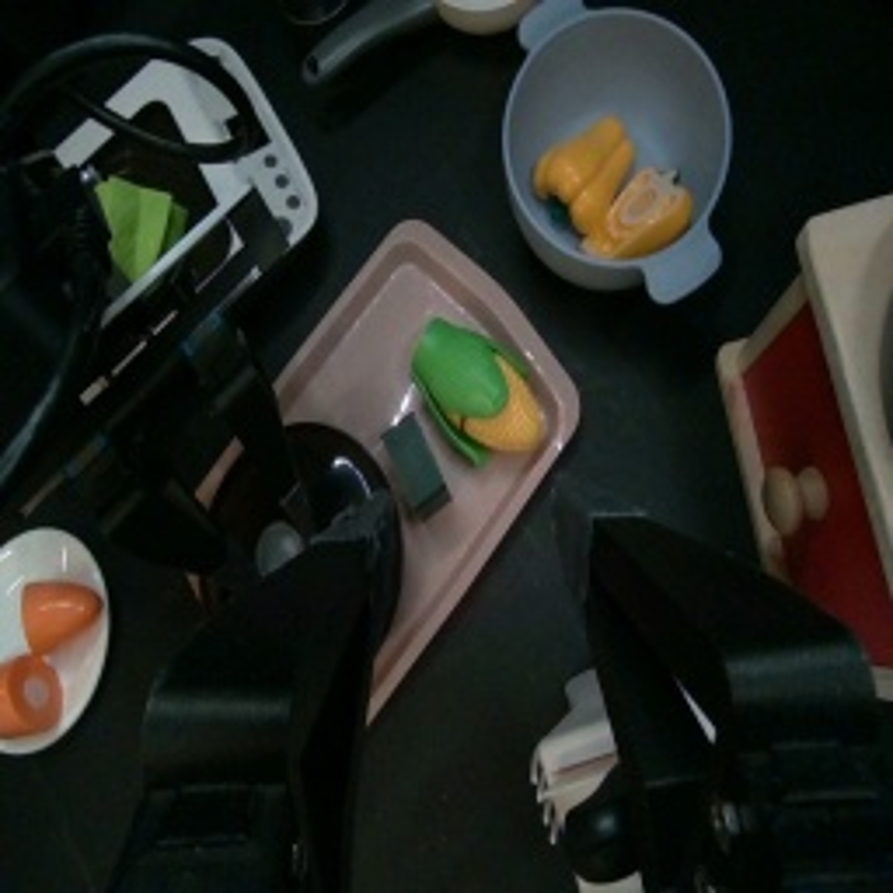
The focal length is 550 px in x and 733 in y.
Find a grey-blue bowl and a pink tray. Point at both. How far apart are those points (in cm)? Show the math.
Grey-blue bowl: at (580, 68), depth ~ 32.6 cm
Pink tray: at (350, 374), depth ~ 35.3 cm
Difference in the image plane ~ 19.7 cm
Depth difference = 35.3 - 32.6 = 2.7 cm
Total distance = sqrt(difference in the image plane**2 + depth difference**2) = sqrt(19.7**2 + 2.7**2) = 19.9 cm
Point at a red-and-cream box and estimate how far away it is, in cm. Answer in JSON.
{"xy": [807, 399], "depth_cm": 24.7}
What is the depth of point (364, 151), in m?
0.386
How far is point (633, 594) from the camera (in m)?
0.101
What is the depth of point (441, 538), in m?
0.324
